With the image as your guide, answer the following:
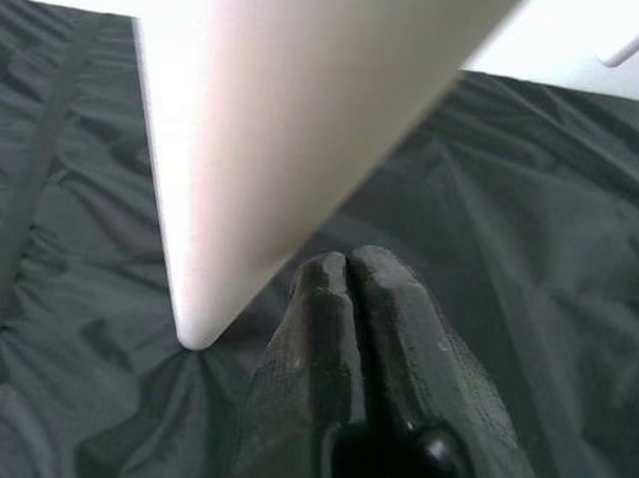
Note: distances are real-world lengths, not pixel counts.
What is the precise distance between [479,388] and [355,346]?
0.051 feet

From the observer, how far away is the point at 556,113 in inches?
23.55

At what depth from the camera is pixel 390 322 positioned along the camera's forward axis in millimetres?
69

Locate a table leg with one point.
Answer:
(279, 112)

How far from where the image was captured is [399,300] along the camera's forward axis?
0.07 m

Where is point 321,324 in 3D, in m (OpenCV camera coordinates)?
(0.000, 0.011, 0.069)

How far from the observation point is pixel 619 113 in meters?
0.61

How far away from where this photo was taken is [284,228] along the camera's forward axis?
0.10m

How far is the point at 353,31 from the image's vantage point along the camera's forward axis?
8.0 centimetres

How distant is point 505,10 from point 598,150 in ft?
1.83

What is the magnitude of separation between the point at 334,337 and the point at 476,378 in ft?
0.06

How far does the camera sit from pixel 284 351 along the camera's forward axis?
0.07 metres

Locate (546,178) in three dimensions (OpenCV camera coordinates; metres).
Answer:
(0.232, -0.062, 0.533)

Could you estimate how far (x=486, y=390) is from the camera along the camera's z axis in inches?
2.50
